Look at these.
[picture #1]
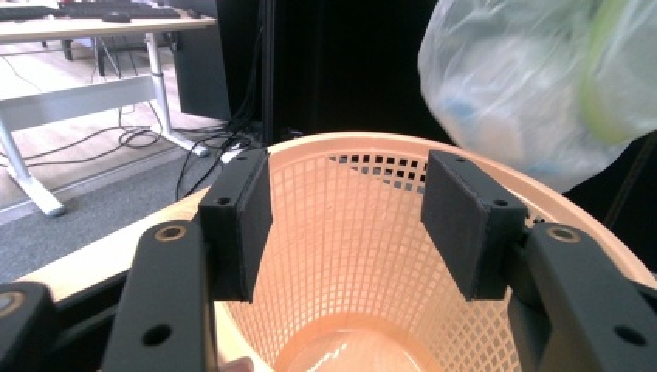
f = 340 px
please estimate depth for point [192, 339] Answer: 5.0 centimeters
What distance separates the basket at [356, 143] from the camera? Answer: 30.8 centimeters
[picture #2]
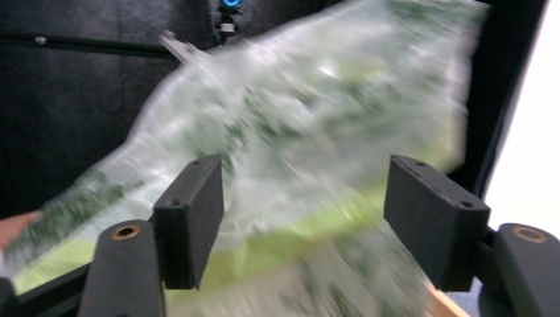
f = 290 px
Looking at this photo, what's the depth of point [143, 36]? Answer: 94.7 centimeters
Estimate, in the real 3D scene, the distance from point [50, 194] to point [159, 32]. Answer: 66.9 centimeters
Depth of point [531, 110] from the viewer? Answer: 131.9 centimeters
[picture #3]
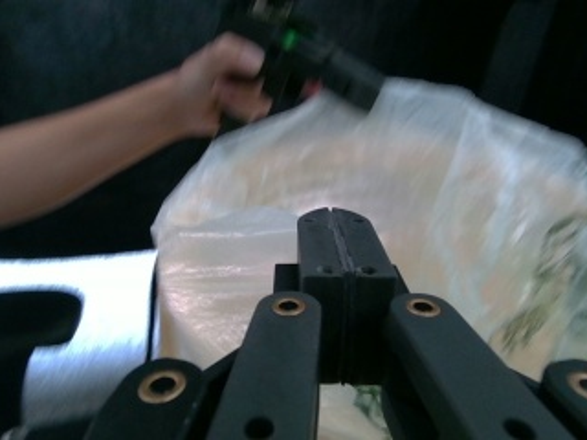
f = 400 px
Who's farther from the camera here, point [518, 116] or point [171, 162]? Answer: point [518, 116]
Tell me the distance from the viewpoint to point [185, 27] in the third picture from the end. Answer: 150.9 centimeters
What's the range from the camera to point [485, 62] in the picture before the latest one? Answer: 120.4 centimeters
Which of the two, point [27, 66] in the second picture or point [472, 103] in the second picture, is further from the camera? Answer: point [472, 103] in the second picture
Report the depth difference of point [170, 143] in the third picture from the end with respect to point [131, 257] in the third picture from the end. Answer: 152.6 centimeters
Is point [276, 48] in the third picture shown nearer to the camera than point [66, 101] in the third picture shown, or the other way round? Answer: point [276, 48] in the third picture shown
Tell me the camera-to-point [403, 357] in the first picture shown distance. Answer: 37.5 centimeters
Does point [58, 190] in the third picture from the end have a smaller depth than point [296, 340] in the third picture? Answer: no
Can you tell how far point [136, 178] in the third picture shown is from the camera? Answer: 106.8 centimeters
